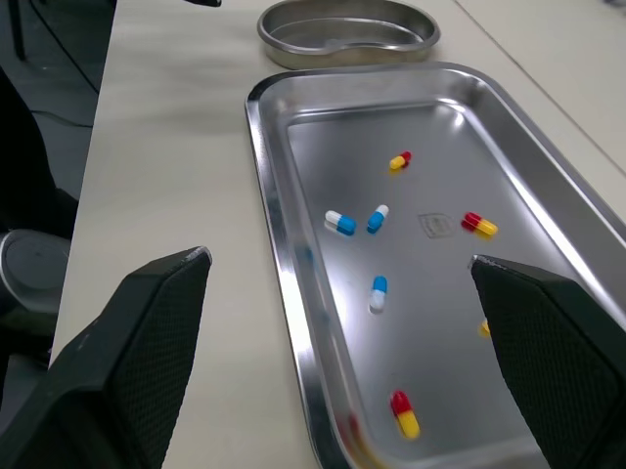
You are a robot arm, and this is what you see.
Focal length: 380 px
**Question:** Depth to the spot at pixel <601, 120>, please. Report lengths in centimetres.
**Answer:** 32.6 centimetres

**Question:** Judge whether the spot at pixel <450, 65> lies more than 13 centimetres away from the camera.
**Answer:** yes

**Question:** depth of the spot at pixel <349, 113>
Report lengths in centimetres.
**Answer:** 30.9 centimetres

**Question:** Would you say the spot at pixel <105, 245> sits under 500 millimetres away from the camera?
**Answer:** yes

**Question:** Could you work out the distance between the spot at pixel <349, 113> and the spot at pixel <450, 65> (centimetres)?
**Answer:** 9.7 centimetres

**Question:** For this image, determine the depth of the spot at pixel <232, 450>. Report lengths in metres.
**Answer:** 0.166 metres

